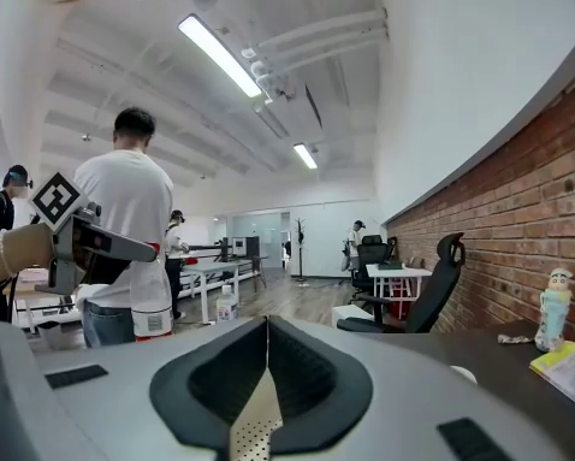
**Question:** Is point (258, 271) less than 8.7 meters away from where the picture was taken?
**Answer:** Yes

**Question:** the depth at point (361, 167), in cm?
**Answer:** 473 centimeters or so.

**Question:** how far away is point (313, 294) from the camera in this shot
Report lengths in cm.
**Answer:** 363 centimeters, roughly.

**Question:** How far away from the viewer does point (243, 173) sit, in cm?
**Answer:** Roughly 575 centimeters from the viewpoint.

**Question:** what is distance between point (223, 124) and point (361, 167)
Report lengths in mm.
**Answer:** Estimated: 3679 millimeters.

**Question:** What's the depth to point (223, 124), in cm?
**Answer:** I'd say 324 centimeters.

